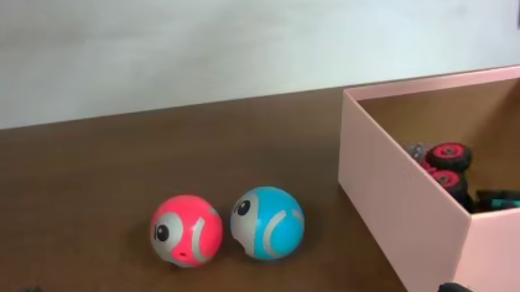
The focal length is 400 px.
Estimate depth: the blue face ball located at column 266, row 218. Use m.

0.301 m

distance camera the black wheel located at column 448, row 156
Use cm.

32.8 cm

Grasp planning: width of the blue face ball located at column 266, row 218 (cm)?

5.7 cm

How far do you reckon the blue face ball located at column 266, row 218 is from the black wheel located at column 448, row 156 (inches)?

6.3 in

